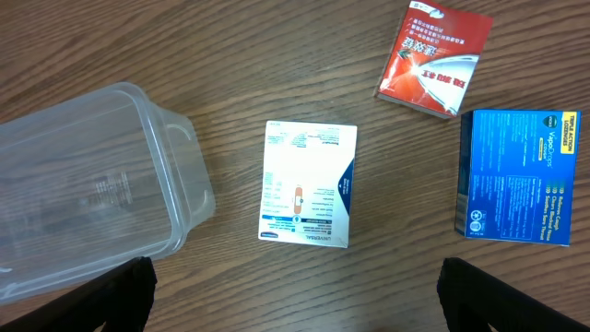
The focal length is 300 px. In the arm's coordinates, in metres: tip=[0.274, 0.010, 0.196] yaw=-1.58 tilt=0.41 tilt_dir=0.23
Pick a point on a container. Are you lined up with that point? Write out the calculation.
Container: at (107, 198)
Going straight down, the gripper lands at: (312, 197)
Gap right in the picture ≈ -0.229 m
Gap up in the picture ≈ -0.013 m
Picture right, in the arm's axes = (cos(yaw), sin(yaw)) = (cos(-1.58), sin(-1.58)) = (-0.009, -1.000)
Picture up, in the arm's axes = (-sin(yaw), cos(yaw)) = (1.000, -0.009)
Move = gap right × picture right + gap up × picture up = -0.229 × (-0.009, -1.000) + (-0.013) × (1.000, -0.009) = (-0.011, 0.229) m
Target = tip + move = (0.274, 0.010) + (-0.011, 0.229) = (0.263, 0.239) m
Distance to move = √((-0.011)² + 0.229²) = 0.229 m
Lined up (within 0.02 m)? 0.229 ≥ 0.02, so no
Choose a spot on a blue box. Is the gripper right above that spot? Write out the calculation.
Blue box: at (519, 143)
Going straight down, the gripper lands at: (312, 197)
Gap right in the picture ≈ 0.174 m
Gap up in the picture ≈ 0.049 m
Picture right, in the arm's axes = (cos(yaw), sin(yaw)) = (cos(-1.58), sin(-1.58)) = (-0.009, -1.000)
Picture up, in the arm's axes = (-sin(yaw), cos(yaw)) = (1.000, -0.009)
Move = gap right × picture right + gap up × picture up = 0.174 × (-0.009, -1.000) + 0.049 × (1.000, -0.009) = (0.047, -0.174) m
Target = tip + move = (0.274, 0.010) + (0.047, -0.174) = (0.321, -0.164) m
Distance to move = √(0.047² + (-0.174)²) = 0.180 m
Lined up (within 0.02 m)? 0.180 ≥ 0.02, so no
